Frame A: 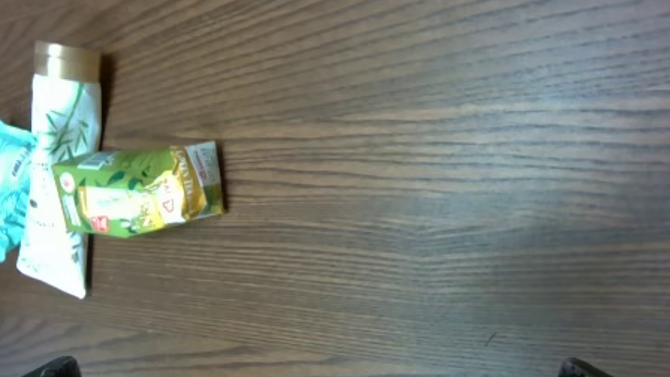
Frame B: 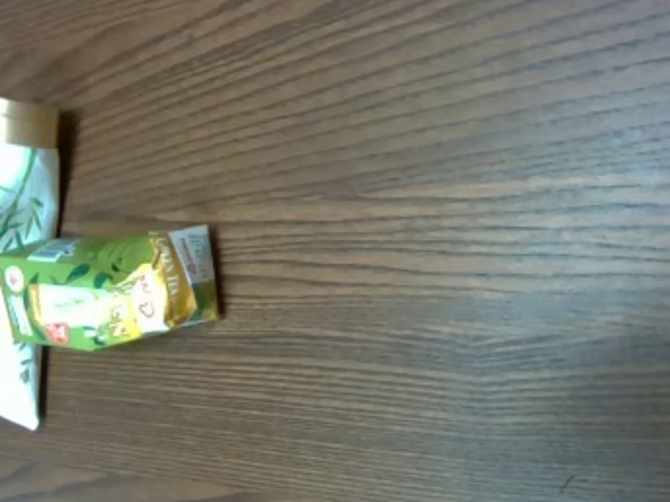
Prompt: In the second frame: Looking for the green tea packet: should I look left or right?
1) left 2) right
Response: 1

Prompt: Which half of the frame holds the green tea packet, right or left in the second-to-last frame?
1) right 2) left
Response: 2

